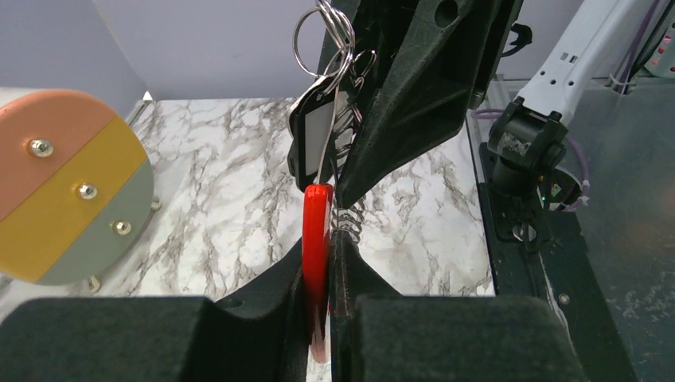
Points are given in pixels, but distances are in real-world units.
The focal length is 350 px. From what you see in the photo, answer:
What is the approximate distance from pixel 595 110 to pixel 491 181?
11.24 inches

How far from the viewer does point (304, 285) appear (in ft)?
0.282

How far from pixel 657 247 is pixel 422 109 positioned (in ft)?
1.620

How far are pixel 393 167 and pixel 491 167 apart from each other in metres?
0.459

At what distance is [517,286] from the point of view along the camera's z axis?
0.435 m

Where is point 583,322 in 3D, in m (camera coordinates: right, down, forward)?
(0.282, 0.148, 0.397)

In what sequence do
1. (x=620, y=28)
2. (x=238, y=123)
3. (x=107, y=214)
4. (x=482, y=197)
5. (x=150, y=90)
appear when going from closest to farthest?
(x=620, y=28) → (x=107, y=214) → (x=482, y=197) → (x=238, y=123) → (x=150, y=90)

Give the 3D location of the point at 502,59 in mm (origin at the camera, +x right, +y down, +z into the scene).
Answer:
(332, -279, 701)

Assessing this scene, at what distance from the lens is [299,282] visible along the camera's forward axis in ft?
0.290

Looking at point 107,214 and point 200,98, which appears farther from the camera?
point 200,98

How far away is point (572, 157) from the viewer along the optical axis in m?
0.558

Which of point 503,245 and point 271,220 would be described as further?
point 271,220

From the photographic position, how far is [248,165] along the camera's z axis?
63.3cm

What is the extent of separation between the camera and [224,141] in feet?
2.251

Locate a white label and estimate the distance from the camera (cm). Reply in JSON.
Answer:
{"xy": [313, 135], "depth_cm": 14.6}

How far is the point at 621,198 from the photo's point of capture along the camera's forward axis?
500 mm

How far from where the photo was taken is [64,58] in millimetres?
629

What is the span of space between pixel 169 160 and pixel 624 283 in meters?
0.744
